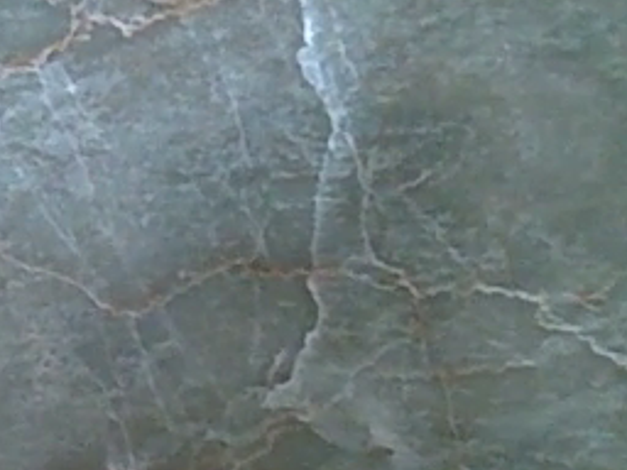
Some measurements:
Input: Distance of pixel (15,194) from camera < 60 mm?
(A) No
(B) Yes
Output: (A) No
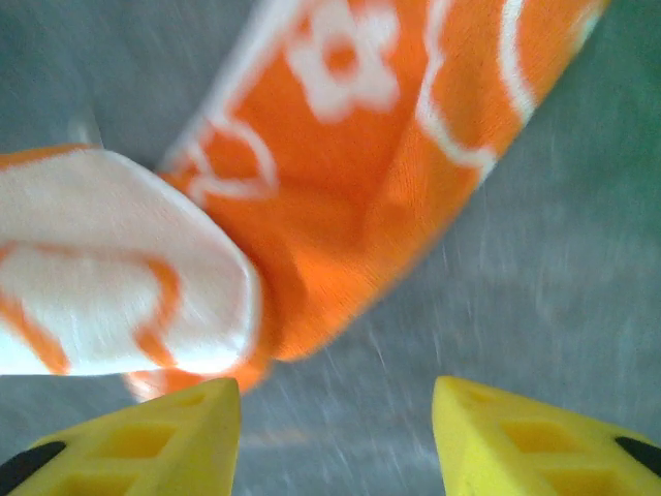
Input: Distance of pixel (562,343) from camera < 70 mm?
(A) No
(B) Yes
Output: (A) No
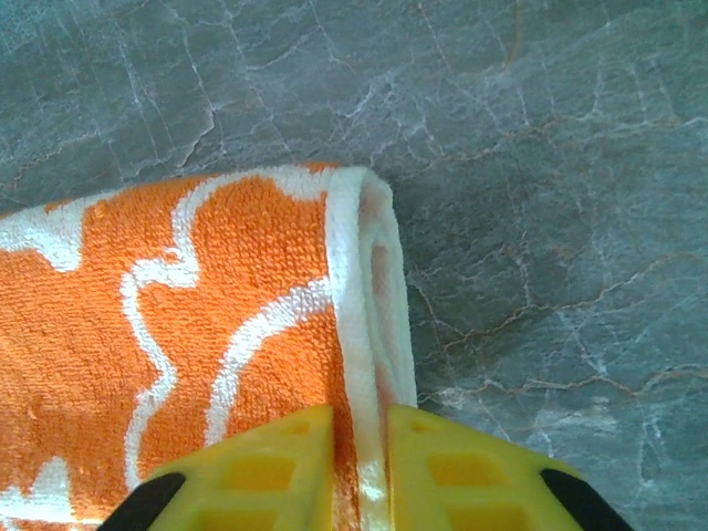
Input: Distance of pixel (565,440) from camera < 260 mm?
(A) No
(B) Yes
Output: (B) Yes
